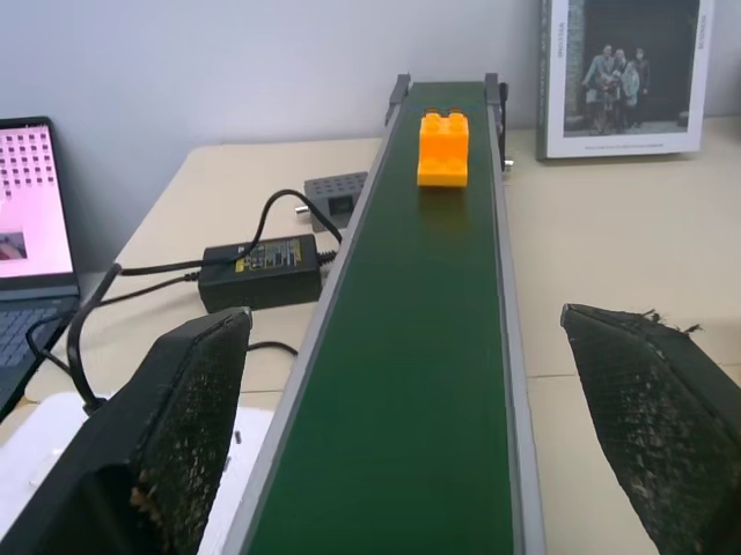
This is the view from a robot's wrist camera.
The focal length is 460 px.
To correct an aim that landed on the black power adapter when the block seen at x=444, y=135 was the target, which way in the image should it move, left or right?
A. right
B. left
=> A. right
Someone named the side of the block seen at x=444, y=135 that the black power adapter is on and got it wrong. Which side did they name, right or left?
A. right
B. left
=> A. right
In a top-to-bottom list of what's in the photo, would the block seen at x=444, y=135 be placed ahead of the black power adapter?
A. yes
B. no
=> A. yes
